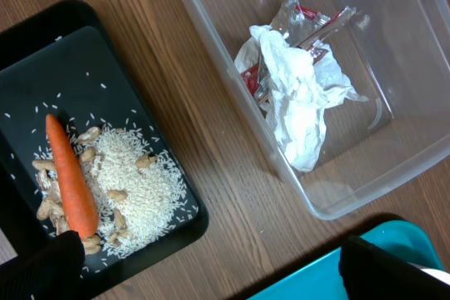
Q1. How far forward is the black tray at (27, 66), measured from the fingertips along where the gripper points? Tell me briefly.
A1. 9.1 inches along the approach axis.

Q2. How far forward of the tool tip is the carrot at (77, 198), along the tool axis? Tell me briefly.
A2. Estimated 6.3 inches.

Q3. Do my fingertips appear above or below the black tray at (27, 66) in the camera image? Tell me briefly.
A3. In the camera image, the fingertips are below the black tray at (27, 66).

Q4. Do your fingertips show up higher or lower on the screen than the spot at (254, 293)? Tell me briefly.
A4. In the 2D image, the fingertips appear higher than the spot at (254, 293).

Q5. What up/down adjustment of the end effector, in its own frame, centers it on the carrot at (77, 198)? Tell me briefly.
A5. It's 3.8 inches down in the gripper's frame.

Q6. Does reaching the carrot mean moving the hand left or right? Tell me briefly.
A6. The answer is left.

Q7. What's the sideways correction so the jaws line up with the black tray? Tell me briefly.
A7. It comes to 8.0 inches to the left.

